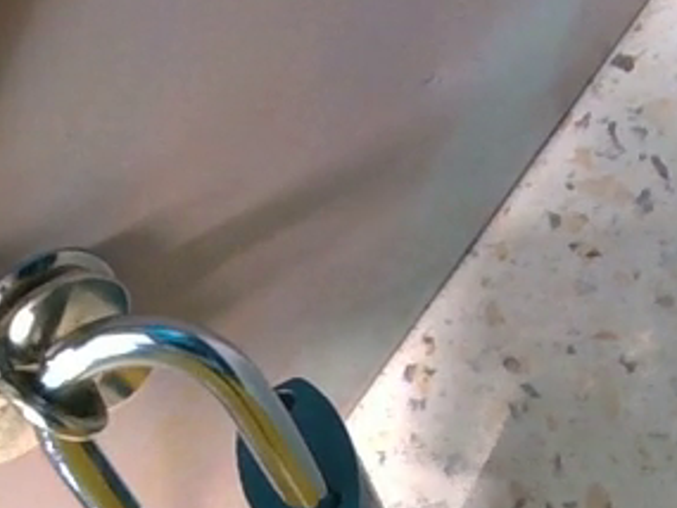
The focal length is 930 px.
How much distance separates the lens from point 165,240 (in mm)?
83

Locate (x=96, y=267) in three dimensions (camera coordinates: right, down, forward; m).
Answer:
(-0.020, 0.001, 0.077)

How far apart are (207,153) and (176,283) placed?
0.014m

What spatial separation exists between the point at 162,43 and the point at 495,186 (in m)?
0.053

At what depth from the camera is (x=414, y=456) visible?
0.396ft

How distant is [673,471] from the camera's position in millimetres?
98

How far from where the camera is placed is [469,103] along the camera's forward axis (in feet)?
0.322

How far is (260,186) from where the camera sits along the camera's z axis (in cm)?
8.6

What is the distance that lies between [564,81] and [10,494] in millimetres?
74

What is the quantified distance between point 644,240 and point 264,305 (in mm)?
43

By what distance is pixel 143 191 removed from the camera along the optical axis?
0.078 metres

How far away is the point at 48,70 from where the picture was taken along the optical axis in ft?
0.216

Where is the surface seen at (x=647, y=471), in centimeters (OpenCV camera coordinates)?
(3.4, 2.4, 10.0)

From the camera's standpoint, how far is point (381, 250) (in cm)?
10.6

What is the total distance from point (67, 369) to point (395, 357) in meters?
0.060

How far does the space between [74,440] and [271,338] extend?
3.2cm

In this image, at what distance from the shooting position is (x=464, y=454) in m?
0.115

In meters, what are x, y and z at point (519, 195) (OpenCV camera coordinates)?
(0.022, -0.007, 0.114)
